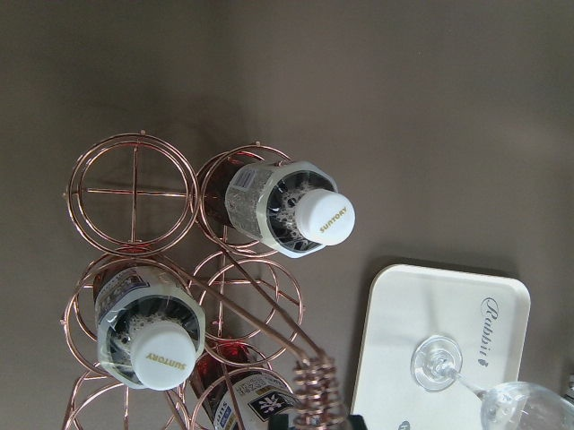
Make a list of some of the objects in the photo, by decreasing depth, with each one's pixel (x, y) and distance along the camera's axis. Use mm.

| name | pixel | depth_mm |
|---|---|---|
| white tray | [487, 316] | 521 |
| clear wine glass | [436, 364] | 503 |
| copper wire bottle rack | [240, 279] | 440 |
| red bottle | [259, 395] | 322 |
| bottle with white cap | [295, 209] | 256 |
| bottle with white cap | [151, 333] | 215 |

